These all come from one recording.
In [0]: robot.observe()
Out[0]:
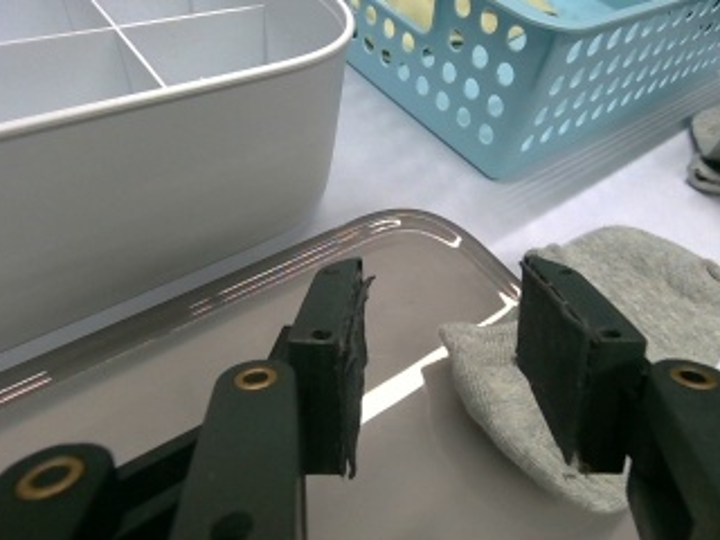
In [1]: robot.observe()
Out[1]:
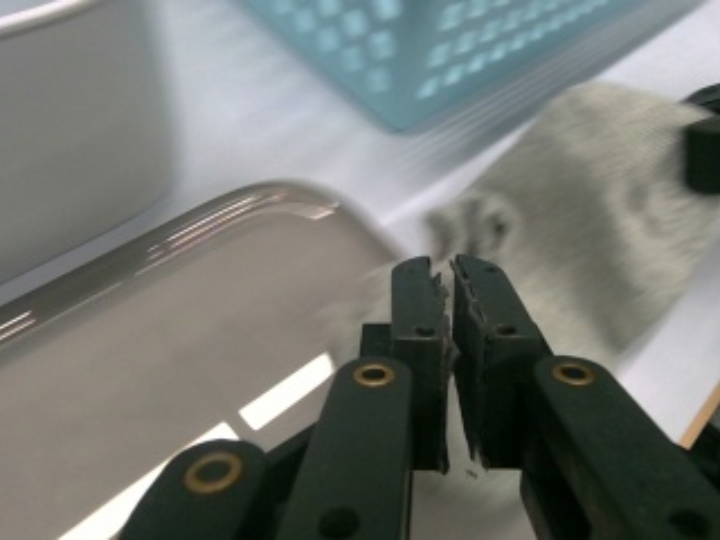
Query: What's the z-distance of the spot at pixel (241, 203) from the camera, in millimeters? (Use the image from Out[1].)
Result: 176 mm.
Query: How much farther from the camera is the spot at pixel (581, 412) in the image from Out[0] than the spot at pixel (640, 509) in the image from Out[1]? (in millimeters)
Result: 37 mm.
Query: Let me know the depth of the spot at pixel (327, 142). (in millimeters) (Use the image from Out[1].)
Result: 201 mm.
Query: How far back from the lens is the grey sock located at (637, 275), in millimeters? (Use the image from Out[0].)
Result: 203 mm.
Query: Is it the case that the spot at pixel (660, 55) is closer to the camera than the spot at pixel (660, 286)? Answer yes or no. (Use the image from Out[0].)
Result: No.
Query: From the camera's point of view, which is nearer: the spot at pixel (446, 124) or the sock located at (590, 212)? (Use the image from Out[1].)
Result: The sock located at (590, 212).
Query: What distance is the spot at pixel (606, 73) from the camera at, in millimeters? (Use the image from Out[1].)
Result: 249 mm.
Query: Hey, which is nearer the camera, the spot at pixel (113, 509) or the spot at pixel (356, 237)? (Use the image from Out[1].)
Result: The spot at pixel (113, 509).
